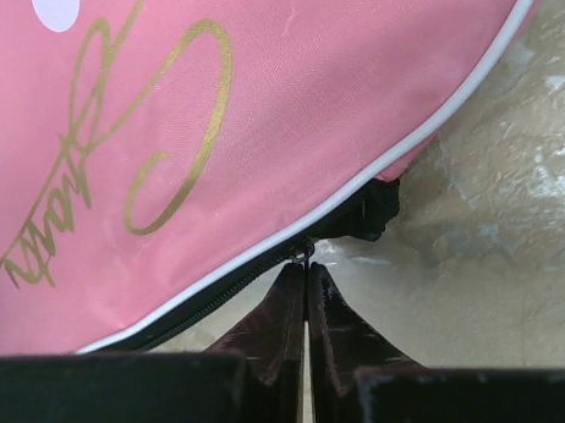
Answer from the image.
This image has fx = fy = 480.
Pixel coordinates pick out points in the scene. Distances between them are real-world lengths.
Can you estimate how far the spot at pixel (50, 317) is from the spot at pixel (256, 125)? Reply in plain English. Measured point to point, the spot at pixel (256, 125) and the spot at pixel (50, 317) are 4.9 inches apart.
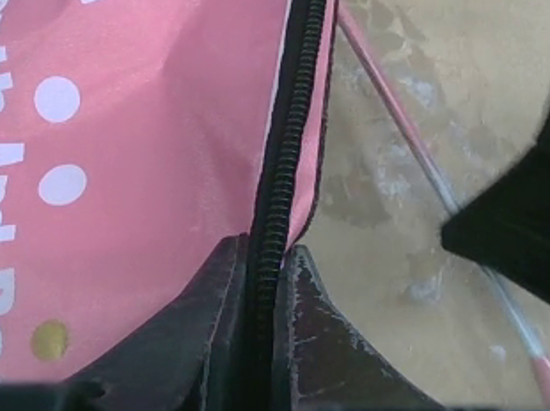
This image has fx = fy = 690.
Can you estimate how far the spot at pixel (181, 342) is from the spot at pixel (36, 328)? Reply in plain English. Measured point to point, the spot at pixel (36, 328) and the spot at pixel (181, 342) are 3.6 inches apart.
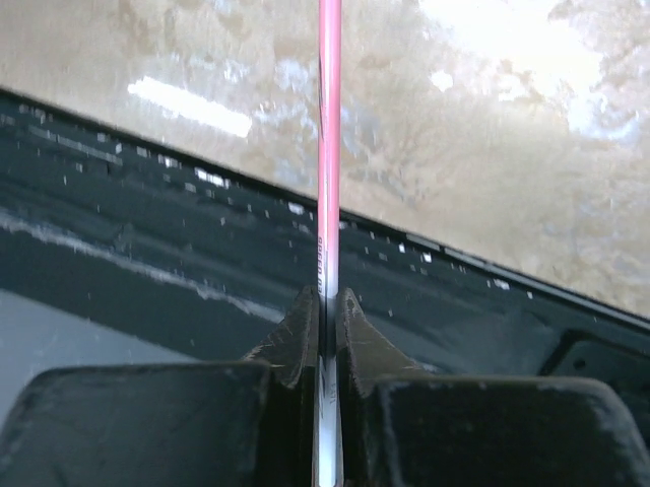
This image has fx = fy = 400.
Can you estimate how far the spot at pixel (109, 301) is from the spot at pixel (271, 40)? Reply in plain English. Measured point to point, the spot at pixel (271, 40) and the spot at pixel (109, 301) are 6.6 inches apart.
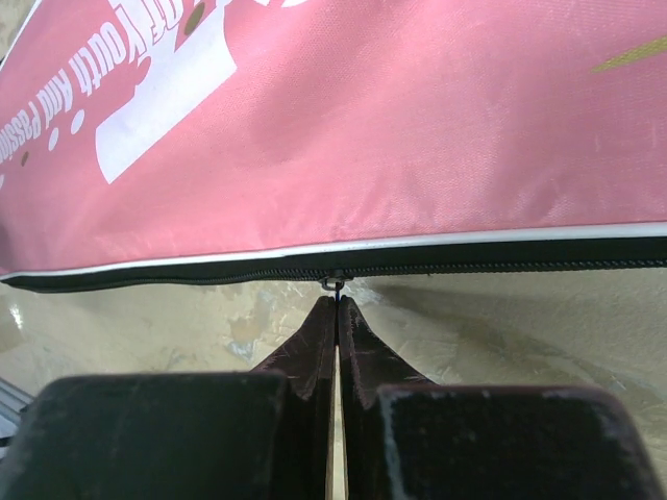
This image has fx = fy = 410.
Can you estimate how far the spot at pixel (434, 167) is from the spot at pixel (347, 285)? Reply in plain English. Measured point to point, the spot at pixel (347, 285) and the spot at pixel (434, 167) are 2.7 inches apart.
